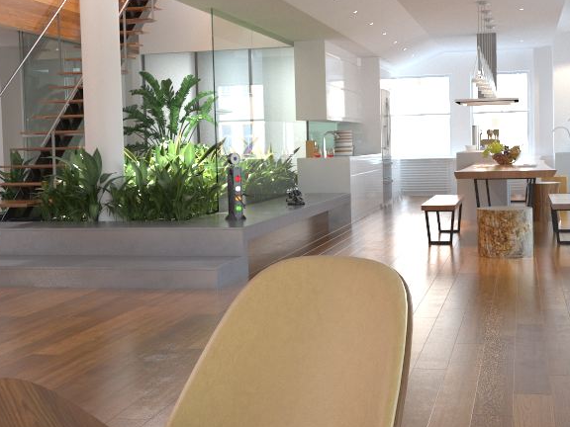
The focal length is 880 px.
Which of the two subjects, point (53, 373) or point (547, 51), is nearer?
point (53, 373)

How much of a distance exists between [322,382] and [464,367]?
83.6 inches

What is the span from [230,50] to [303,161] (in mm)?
2707

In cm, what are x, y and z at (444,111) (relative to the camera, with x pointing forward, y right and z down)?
(1557, 286, -183)

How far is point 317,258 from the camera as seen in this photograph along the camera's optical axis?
2004 mm

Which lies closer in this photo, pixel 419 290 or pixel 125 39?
pixel 419 290

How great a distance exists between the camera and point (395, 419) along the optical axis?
5.45 feet

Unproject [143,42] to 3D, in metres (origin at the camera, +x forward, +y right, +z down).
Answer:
(11.98, -1.92, -2.34)

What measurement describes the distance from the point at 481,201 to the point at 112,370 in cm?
741

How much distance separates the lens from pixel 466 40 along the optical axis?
13.4m

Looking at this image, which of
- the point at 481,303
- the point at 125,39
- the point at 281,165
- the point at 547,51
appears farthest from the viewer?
the point at 547,51

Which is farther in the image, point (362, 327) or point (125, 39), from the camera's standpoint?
point (125, 39)

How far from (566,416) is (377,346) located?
162 cm

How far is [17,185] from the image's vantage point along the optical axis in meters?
8.44

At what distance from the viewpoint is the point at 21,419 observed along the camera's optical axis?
68.9 inches

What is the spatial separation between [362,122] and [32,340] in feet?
30.0

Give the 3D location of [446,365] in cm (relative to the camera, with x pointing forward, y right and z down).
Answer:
(387, 71, 67)

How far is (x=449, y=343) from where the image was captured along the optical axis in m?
4.27

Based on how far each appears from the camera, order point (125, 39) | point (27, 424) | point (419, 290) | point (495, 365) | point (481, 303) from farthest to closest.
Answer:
point (125, 39)
point (419, 290)
point (481, 303)
point (495, 365)
point (27, 424)

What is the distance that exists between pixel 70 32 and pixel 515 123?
8.24m

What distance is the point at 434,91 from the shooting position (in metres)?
15.6

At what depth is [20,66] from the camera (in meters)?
9.05

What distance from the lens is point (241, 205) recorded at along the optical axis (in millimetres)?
7378
